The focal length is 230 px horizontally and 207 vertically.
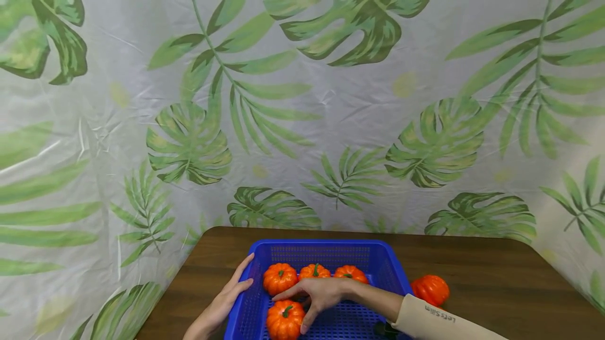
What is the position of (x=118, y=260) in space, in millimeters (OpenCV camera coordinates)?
(-321, 176, 407)

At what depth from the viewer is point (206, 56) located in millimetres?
481

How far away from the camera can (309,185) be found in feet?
2.107

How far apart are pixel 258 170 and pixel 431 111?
1.487 feet

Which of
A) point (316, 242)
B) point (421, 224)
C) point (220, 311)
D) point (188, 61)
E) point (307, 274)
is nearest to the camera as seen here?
point (220, 311)

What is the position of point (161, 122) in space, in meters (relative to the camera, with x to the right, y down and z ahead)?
(-0.327, -0.130, 0.546)

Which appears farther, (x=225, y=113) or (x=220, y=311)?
(x=225, y=113)

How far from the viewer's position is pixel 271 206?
0.701 meters

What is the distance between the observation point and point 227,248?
70.0cm

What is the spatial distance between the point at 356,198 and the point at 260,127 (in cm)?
34.4

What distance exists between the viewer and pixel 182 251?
0.657 m

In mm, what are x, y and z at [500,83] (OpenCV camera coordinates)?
(407, -197, 461)

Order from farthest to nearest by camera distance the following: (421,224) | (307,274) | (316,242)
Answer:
1. (421,224)
2. (316,242)
3. (307,274)

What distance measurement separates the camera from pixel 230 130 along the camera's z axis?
1.911 feet

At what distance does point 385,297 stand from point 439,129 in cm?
41.8

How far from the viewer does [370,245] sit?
576 mm

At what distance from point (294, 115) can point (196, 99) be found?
8.97 inches

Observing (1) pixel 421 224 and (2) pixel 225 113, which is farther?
(1) pixel 421 224

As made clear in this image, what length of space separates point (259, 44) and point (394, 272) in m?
0.603

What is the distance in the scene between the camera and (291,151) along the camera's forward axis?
58.5 cm

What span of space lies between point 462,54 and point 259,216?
67.5 centimetres

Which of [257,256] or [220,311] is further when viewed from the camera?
[257,256]

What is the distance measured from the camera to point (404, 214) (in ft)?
2.236
